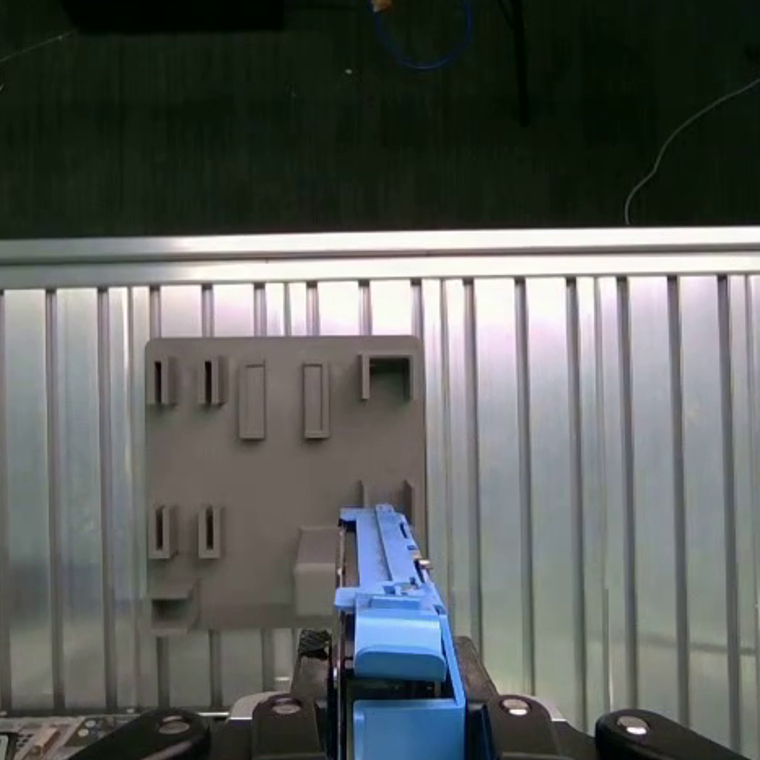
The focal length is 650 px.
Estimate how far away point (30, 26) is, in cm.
130.9
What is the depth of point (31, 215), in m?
1.307
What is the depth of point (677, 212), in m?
1.346
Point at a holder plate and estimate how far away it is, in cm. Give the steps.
Location: (283, 477)
Opposite edges: (284, 337), (284, 627)
Size in pixels = 627 - 337 = 290 px
True size ≈ 21.5 cm
Depth = focal length × true size / size in pixels = 650 × 21.5 / 290 = 48.2 cm
